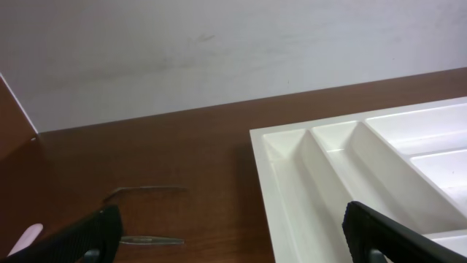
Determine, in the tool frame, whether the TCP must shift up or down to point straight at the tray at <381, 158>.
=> down
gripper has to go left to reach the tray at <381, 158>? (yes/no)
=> no
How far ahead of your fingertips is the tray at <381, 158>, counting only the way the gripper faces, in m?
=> 0.212 m
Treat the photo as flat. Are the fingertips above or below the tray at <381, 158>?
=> below
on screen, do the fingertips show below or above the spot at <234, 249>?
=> above
